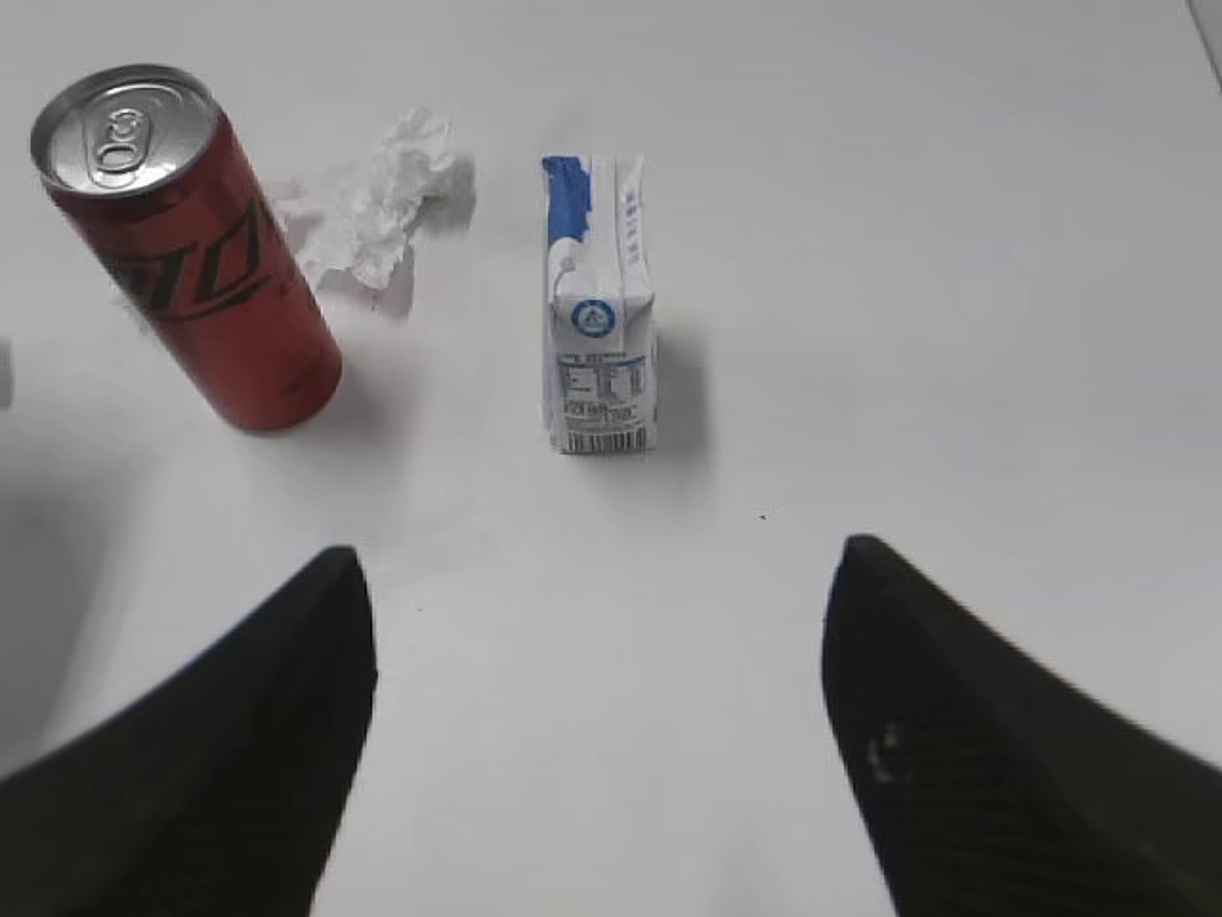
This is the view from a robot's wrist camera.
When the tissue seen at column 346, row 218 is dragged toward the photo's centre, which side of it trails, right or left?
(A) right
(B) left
B
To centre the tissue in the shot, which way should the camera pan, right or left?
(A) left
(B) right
A
